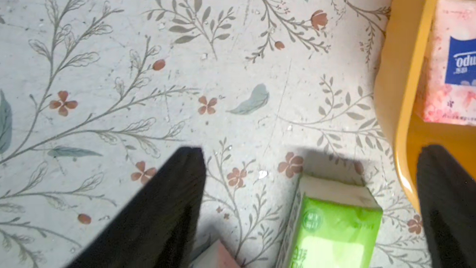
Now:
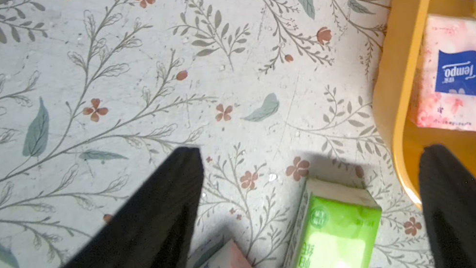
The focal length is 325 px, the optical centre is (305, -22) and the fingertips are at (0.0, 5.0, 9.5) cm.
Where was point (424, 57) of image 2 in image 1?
[433, 44]
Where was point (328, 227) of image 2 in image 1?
[322, 231]
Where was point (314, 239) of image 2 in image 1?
[306, 244]
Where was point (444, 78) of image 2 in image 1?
[456, 69]
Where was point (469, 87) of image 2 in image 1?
out of view
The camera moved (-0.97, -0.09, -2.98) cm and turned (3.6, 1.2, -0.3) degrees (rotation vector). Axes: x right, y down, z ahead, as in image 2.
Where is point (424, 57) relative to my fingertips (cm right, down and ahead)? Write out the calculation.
Match in image 1: (433, 44)
Lens distortion: small
Corrected for the turn = (433, 44) rotated by (-3.6, -1.2, 0.3) degrees = (427, 66)
Parallax in y = 66 − 57 = 9 px, too small to triangulate
Depth ≈ 22.7 cm
Right of the camera ≈ 8.3 cm
Down from the camera ≈ 5.1 cm
From the fingertips = (right, down, depth) − fingertips = (8.3, 5.1, 22.7) − (0.0, 5.0, 9.5) = (8.3, 0.1, 13.2) cm
Is that point where the fingertips would close? no
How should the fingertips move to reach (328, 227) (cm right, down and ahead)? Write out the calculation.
Match in image 1: (322, 231)
Lens distortion: small
Corrected for the turn = (322, 231) rotated by (-3.6, -1.2, 0.3) degrees = (314, 265)
Parallax in y = 265 − 227 = 38 px
Pixels from centre = 265 − (-22) = 287 px
Depth = (focal length × move down − pixels from centre × move ahead) ÷ parallax = (325 × (-0.09) − 287 × (-2.98)) ÷ 38 = (-29.25 − (-855.26)) ÷ 38 = 826.01 ÷ 38 = 21.7 cm
Right of the camera ≈ 1.5 cm
Down from the camera ≈ 15.6 cm
From the fingertips = (right, down, depth) − fingertips = (1.5, 15.6, 21.7) − (0.0, 5.0, 9.5) = (1.5, 10.6, 12.2) cm
Is that point where the fingertips would close? no
